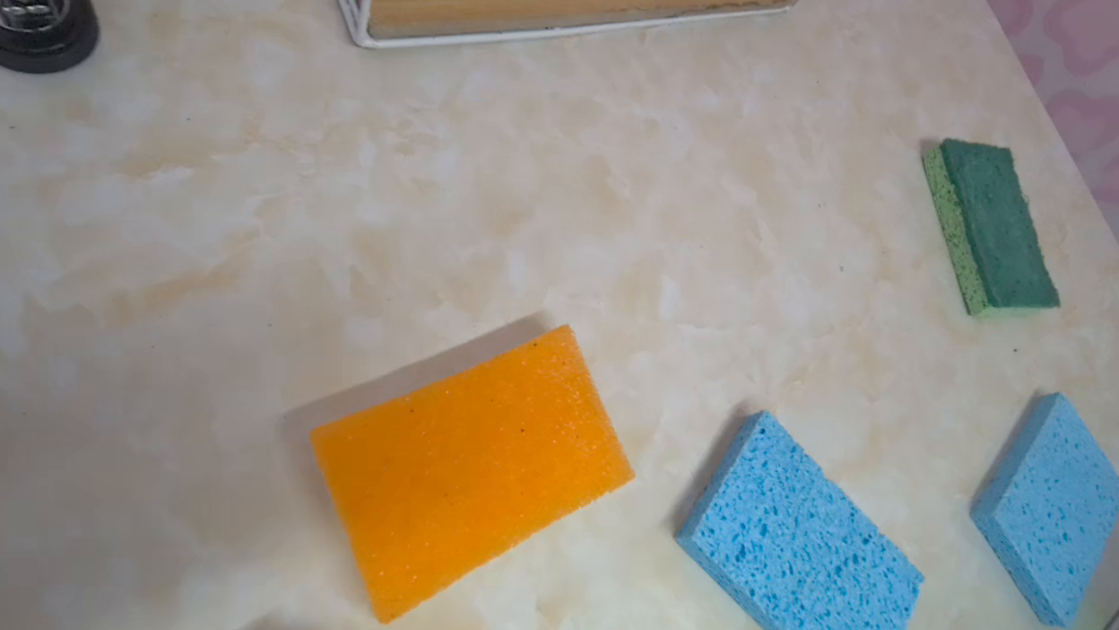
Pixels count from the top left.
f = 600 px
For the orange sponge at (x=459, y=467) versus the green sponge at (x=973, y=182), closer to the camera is the orange sponge.
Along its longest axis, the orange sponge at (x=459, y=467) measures 11.2 cm.
